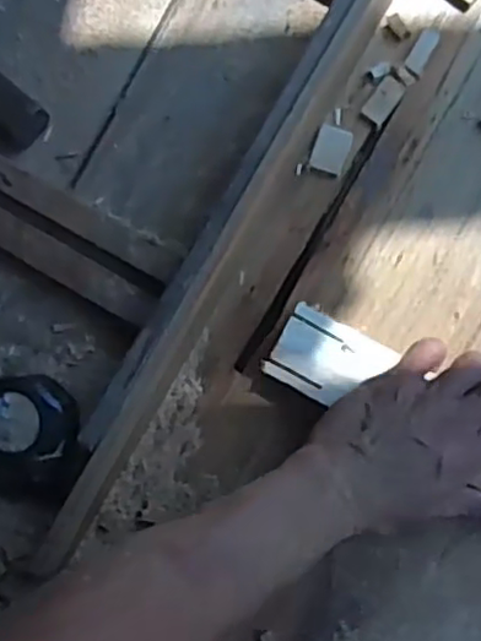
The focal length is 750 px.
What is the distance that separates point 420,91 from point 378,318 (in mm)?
162

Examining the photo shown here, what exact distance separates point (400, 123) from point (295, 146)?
0.076 m

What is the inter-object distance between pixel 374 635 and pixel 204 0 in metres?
0.463

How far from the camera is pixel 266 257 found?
1.734 ft

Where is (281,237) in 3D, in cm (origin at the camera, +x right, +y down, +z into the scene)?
(3.0, -5.8, 52.6)

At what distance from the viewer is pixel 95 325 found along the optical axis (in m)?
0.543

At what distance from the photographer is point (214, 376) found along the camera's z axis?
53.0 centimetres

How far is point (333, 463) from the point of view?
42.7 cm

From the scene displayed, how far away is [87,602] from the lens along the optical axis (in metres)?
0.320

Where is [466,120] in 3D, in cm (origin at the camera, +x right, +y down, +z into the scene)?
(15.8, -13.9, 51.3)

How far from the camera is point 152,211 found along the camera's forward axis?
546mm

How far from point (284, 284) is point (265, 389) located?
7.4cm

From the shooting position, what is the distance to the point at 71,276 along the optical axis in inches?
21.04

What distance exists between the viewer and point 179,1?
0.559 metres

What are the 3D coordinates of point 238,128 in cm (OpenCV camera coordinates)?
(0.0, -13.7, 54.1)

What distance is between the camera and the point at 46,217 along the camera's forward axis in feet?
1.793

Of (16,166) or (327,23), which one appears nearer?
(327,23)

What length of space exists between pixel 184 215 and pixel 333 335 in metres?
0.142

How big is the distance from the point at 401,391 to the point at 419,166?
0.167 meters
